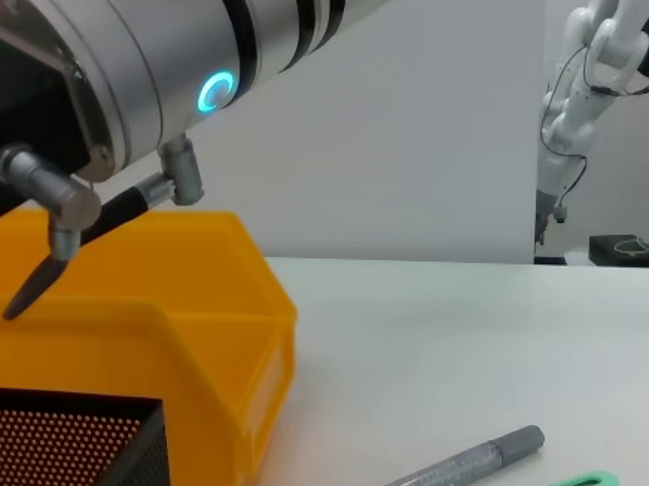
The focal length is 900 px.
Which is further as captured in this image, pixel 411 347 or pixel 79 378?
pixel 411 347

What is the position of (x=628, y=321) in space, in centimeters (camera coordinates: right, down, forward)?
(21.4, 5.6, 65.1)

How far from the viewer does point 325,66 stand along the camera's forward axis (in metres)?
0.77

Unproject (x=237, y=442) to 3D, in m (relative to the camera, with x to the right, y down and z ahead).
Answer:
(-0.039, 0.089, 0.406)

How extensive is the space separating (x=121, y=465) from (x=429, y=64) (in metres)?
0.54

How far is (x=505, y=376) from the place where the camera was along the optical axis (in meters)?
0.58

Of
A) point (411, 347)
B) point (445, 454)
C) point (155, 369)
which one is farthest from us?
point (411, 347)

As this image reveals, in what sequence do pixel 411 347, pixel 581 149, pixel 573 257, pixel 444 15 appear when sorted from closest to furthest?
pixel 411 347 → pixel 444 15 → pixel 581 149 → pixel 573 257

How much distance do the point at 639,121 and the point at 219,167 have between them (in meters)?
1.79

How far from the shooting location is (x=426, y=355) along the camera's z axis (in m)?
0.61

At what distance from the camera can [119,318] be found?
0.39m

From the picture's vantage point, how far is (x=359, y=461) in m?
0.49

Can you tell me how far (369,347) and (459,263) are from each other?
0.18m

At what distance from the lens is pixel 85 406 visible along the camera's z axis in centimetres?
32.9

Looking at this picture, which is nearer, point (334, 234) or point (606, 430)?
point (606, 430)

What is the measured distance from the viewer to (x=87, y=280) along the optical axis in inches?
20.81

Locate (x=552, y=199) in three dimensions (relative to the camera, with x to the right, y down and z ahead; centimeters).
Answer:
(49.2, -9.4, 197.4)

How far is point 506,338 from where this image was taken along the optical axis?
2.068 ft

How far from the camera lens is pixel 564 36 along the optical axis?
2.10 meters

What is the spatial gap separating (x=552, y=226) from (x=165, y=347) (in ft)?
7.15

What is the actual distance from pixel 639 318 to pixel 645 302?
3.1 cm

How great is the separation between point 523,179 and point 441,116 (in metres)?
0.09

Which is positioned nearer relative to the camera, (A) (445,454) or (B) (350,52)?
(A) (445,454)
